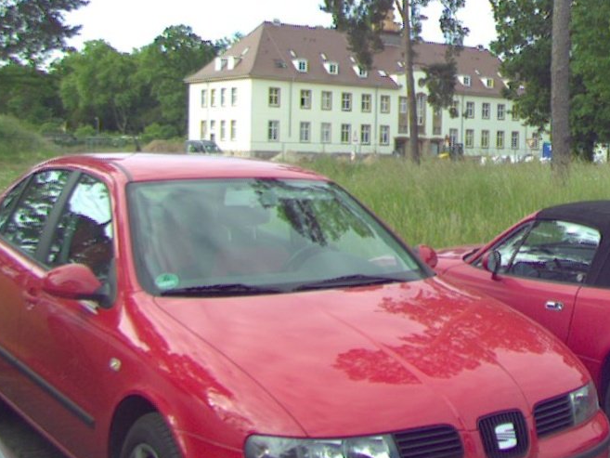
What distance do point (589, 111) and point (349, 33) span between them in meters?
22.2

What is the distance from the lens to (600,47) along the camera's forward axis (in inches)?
1792

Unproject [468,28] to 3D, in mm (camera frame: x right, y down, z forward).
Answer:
(10188, -12002, 55859)

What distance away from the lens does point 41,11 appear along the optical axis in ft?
150

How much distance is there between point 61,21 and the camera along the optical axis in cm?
4552

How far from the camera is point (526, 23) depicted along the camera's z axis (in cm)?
6880

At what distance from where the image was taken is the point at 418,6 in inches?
2250

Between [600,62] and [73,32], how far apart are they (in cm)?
2579

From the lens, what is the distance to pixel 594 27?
4489cm

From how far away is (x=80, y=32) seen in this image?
151ft

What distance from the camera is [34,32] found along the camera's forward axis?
44.8 meters

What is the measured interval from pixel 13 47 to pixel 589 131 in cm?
4183

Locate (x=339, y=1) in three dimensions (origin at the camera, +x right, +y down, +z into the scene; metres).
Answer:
(2.15, -13.06, 54.61)

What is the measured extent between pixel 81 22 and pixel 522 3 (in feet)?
121

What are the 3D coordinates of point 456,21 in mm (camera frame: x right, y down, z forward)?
(9447, -12342, 55824)

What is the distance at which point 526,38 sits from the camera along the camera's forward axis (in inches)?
2815
